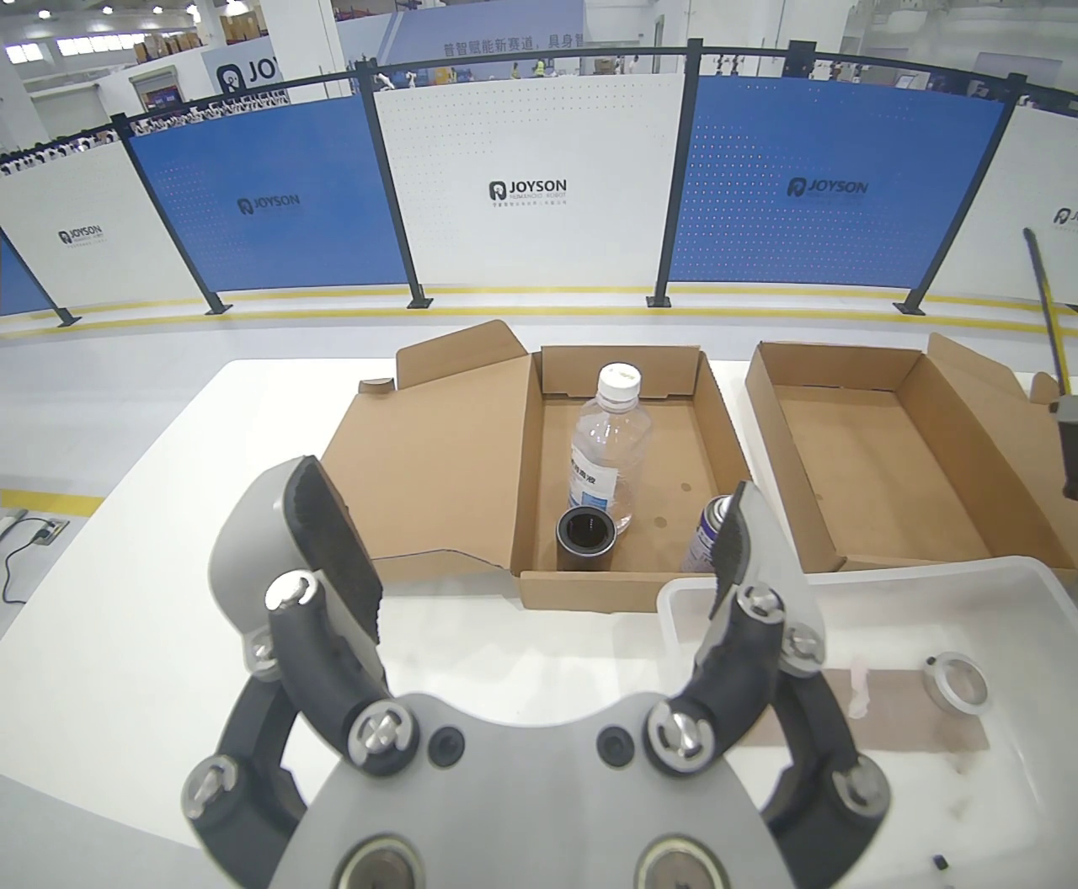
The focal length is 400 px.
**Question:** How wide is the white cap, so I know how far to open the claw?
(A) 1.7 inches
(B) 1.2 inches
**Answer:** B

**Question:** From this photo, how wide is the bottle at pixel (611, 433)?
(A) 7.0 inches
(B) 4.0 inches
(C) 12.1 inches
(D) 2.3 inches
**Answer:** D

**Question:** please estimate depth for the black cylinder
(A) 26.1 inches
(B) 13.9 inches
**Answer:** B

